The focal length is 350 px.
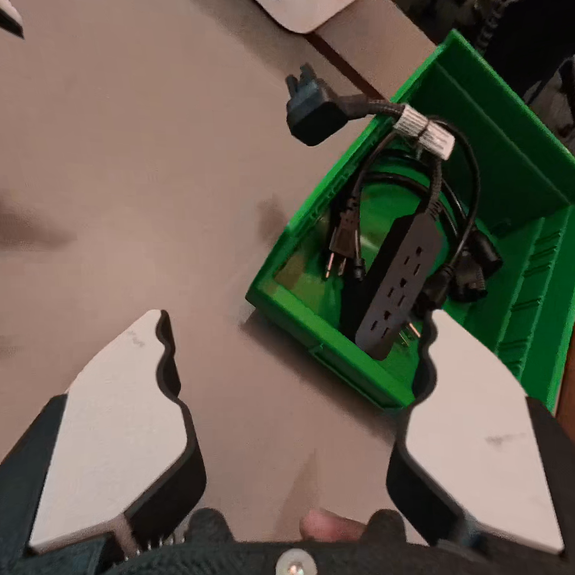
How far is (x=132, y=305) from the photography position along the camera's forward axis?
25.1cm

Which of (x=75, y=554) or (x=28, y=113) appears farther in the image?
(x=28, y=113)

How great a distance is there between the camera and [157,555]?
48mm

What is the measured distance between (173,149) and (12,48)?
0.127 metres

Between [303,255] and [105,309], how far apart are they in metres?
0.162

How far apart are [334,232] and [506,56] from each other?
1890 mm

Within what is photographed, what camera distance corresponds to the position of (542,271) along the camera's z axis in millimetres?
324

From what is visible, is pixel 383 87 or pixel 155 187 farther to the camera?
pixel 383 87

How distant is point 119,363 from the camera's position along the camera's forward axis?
0.094 m

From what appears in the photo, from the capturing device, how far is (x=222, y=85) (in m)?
0.350

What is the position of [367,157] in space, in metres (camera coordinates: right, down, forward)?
(0.068, -0.107, 0.310)

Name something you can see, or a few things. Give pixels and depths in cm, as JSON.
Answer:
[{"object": "grey wrap", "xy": [425, 134], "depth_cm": 26.7}]

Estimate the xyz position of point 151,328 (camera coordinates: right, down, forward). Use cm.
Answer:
(-4.3, 1.4, 11.0)

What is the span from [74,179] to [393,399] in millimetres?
280

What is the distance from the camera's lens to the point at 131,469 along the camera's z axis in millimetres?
65

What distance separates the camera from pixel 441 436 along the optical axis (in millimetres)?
71

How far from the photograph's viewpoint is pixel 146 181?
289 mm
